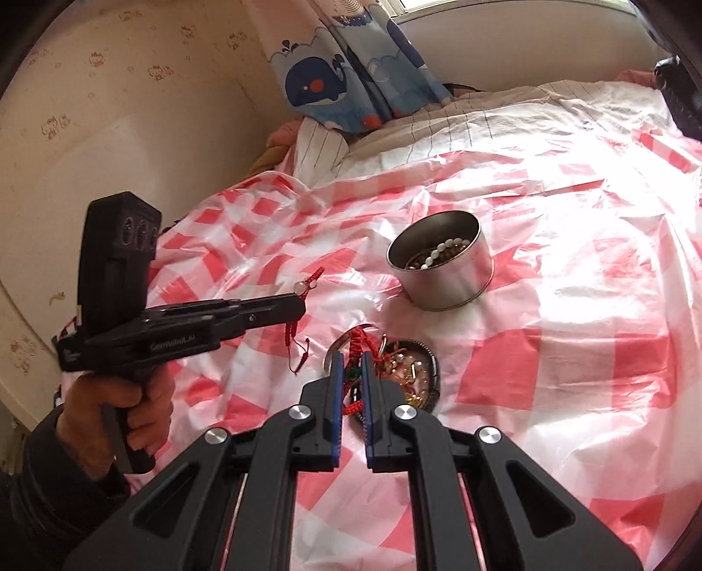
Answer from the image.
Please report the distance between the lens and the spot at (355, 460). Reply in plain English.

About 16.6 cm.

Please report how much more distance separates the camera from the whale-print curtain at (346, 83) than from the shallow dark lid at (432, 373). Reply in plain English.

The gap is 53.5 cm.

how far away is the shallow dark lid at (432, 373) from the whale-print curtain at (346, 83)
Reply in plain English.

Close to 95.5 cm.

How far does the spot at (349, 160) sit from the spot at (355, 460)? Reply in plain English.

About 80.1 cm.

I'm wondering how far the spot at (466, 133) is from the spot at (553, 431). Reply in plain English.

My estimate is 65.7 cm.

Tell me the distance between the camera and the spot at (553, 431). Reply in plain English.

I'd estimate 11.1 cm.

What's the spatial distance between the spot at (380, 494) and the spot at (324, 331)? Reply in plain English.

I'd say 16.5 cm.

